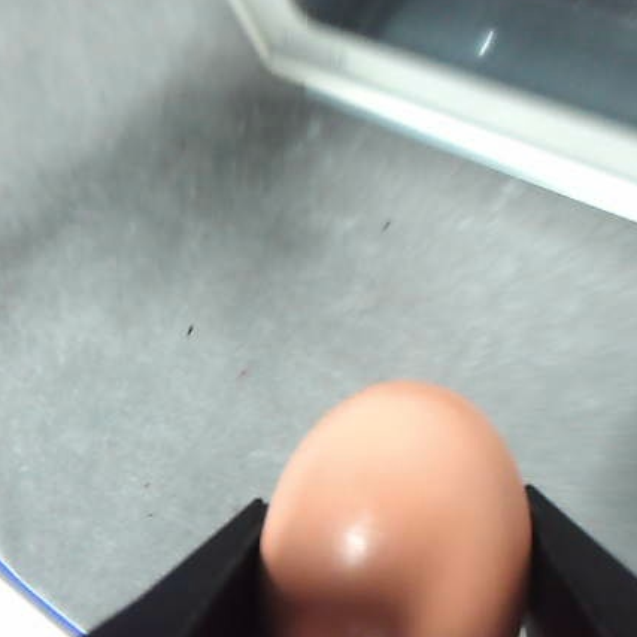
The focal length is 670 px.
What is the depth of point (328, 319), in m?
0.359
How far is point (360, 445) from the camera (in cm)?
9.8
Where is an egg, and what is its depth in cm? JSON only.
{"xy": [397, 536], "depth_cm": 9.0}
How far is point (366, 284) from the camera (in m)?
0.360
